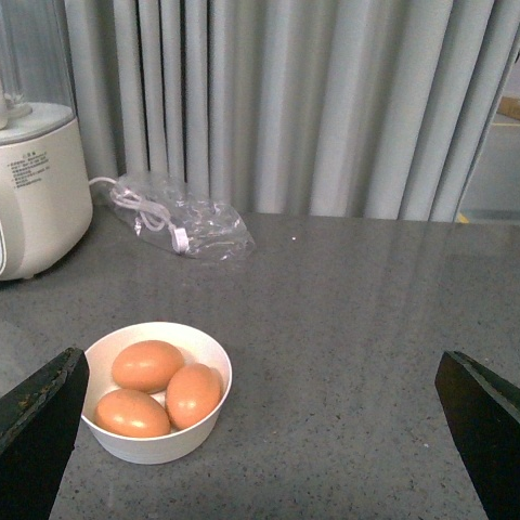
1. Which way is the bowl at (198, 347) from the gripper, left or right?
left
2. Determine the axial distance between the fingertips and the bowl. In m, please.
~0.205 m
